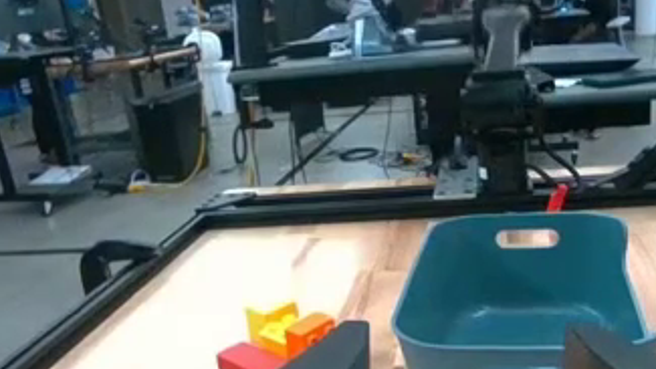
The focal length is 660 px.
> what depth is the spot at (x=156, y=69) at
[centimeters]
About 521.0 centimeters.
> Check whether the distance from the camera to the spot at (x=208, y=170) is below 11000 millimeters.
yep
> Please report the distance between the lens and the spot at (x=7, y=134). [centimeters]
Its depth is about 544.7 centimeters.
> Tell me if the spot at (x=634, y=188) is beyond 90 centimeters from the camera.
nope
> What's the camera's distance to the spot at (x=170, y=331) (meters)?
The camera is 0.563 meters from the spot at (x=170, y=331).
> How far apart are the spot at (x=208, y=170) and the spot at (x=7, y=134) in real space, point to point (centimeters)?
Just about 170.5 centimeters.
